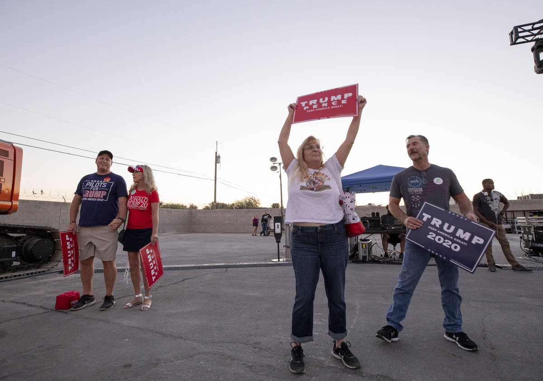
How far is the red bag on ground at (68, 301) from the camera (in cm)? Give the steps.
Endpoints: (55, 298), (79, 298)
Physical span: about 29.8 cm
Apparent span = 79 - 55 = 24 px
Focal length: about 290 px
Distance from the camera = focal length * physical span / apparent span = 290 * 29.8 / 24 = 360.1 cm
